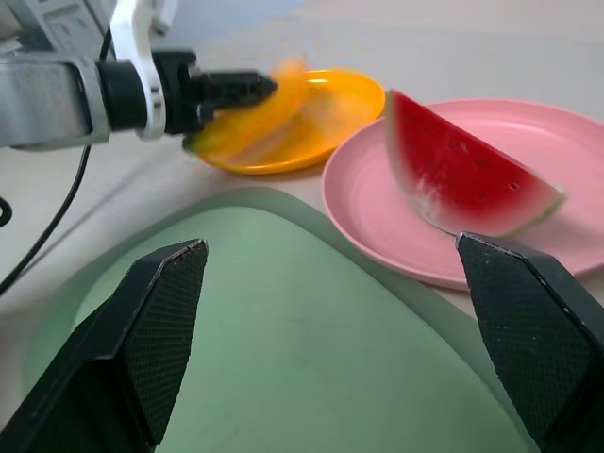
In terms of distance to the camera, between the banana @ (260, 119) and the spot at (131, 272) the larger belongs to the banana @ (260, 119).
The spot at (562, 355) has a depth from the camera of 63 millimeters.
The picture puts the spot at (159, 70) at a depth of 265 millimeters.
As for the spot at (129, 394) and the spot at (319, 128), the farther away is the spot at (319, 128).
The estimated depth of the spot at (136, 201) from the camera is 371 millimeters.
